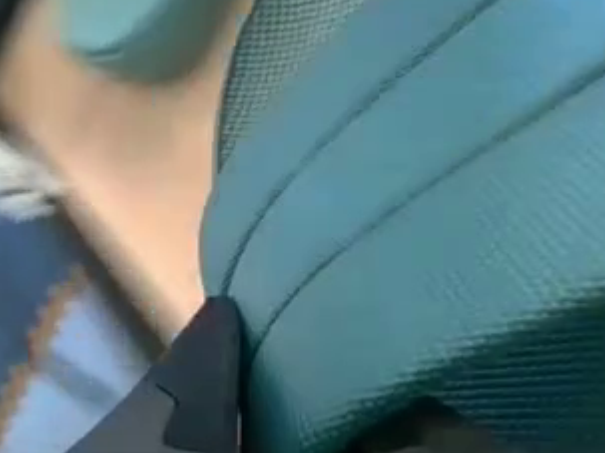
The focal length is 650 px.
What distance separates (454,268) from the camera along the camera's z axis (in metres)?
0.074

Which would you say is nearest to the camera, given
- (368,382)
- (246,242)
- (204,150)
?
(368,382)

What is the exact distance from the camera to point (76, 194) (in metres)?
0.271

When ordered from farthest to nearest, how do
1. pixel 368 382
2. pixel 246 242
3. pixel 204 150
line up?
pixel 204 150
pixel 246 242
pixel 368 382

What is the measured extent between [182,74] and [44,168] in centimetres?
9.0

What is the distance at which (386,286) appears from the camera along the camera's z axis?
7.7cm

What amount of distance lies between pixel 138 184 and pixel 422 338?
196 millimetres

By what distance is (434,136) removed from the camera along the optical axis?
0.279ft

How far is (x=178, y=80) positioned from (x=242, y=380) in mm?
186

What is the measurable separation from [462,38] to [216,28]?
0.528 ft

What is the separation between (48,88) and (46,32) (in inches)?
1.35

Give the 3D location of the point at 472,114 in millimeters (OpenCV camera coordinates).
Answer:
(20, -14, 83)

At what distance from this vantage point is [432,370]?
68 millimetres

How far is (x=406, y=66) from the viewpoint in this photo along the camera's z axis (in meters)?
0.094

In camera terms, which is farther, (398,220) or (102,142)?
(102,142)

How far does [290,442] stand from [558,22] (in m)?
0.058

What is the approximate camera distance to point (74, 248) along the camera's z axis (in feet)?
0.864

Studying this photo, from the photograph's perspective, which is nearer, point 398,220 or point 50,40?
point 398,220

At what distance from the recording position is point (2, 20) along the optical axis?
34.4 cm

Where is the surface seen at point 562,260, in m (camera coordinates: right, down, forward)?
(0.025, 0.003, 0.068)

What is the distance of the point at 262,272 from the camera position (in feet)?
0.304

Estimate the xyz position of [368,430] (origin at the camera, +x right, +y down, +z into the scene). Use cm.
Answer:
(0.6, 2.0, 6.6)

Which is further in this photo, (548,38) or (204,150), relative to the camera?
(204,150)
